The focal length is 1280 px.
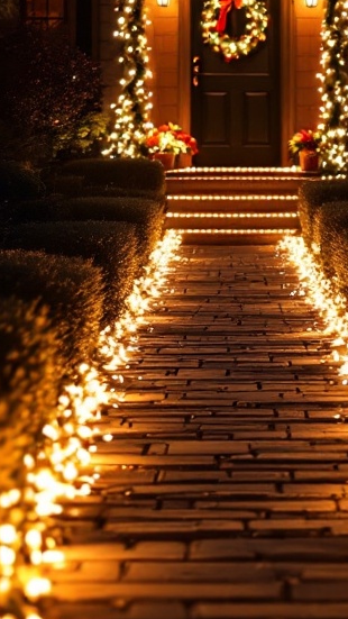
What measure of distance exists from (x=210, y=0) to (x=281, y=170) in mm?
2669

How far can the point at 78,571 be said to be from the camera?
14.6 ft

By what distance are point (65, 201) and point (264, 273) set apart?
215cm

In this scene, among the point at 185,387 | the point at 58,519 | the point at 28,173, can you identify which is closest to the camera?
the point at 58,519

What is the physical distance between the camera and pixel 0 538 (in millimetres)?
4081

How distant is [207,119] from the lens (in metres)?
17.9

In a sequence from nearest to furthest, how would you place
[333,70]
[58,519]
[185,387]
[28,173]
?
[58,519] → [185,387] → [28,173] → [333,70]

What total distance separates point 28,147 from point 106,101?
2.64 m

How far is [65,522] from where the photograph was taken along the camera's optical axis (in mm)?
4991

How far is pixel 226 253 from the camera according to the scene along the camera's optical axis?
14740 mm

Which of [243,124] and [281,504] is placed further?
[243,124]

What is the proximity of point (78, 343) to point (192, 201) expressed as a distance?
32.0 ft

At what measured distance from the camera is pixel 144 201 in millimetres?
12123

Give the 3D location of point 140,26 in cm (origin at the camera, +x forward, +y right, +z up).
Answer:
(1640, -43, 364)

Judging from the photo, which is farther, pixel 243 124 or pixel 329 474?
pixel 243 124

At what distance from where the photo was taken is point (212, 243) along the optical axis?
51.1 ft

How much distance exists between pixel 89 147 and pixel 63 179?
9.62 ft

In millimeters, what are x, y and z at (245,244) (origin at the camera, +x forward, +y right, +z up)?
(15645, 873, 798)

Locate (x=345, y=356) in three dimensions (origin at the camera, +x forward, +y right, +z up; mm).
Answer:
(8520, 1143, -315)

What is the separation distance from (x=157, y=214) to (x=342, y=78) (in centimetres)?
451

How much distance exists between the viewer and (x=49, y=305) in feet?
19.3

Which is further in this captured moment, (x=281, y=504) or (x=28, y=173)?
(x=28, y=173)

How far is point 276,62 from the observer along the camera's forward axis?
17.9m
